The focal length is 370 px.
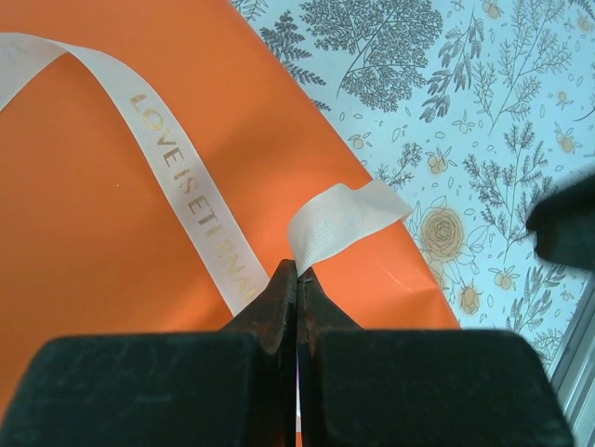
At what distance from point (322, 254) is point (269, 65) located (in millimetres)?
119

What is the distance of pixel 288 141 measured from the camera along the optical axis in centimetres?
19.5

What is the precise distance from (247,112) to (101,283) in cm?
11.2

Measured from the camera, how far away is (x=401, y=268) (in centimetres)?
20.8

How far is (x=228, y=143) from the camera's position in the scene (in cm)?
18.9

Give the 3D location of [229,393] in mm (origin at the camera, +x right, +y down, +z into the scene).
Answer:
(-6, 15, 31)

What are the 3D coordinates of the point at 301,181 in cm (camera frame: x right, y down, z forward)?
(0.4, -2.3, 19.5)

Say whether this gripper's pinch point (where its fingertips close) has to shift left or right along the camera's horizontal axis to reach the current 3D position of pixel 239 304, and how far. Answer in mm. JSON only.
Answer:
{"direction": "left", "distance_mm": 29}

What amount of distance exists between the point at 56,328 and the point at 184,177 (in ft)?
0.30

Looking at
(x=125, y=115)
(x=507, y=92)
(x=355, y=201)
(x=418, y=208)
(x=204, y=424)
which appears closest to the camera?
(x=204, y=424)

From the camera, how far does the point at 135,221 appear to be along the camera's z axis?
0.586 ft

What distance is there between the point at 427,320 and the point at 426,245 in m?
0.07

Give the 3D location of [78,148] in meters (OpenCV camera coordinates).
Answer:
(-0.104, -0.037, 0.174)

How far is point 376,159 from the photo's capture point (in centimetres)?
25.7

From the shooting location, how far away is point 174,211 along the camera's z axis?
0.18m

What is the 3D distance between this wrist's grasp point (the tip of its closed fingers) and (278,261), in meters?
0.04

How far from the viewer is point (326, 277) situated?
0.20 metres

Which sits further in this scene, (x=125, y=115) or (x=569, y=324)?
(x=569, y=324)

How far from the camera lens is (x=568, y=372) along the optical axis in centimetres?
30.4

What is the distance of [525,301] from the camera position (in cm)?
29.3

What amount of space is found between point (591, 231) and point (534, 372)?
0.08 meters

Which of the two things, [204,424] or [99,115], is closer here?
[204,424]

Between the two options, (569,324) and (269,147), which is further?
(569,324)

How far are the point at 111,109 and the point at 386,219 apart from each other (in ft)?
0.47

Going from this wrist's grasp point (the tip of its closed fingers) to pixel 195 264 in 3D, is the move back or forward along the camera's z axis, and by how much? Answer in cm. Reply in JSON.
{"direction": "forward", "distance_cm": 3.7}

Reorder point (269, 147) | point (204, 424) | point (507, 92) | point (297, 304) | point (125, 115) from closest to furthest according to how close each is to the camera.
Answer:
point (204, 424) → point (297, 304) → point (125, 115) → point (269, 147) → point (507, 92)

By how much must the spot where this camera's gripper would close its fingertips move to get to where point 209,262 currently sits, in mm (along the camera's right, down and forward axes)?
(-44, 1, 37)
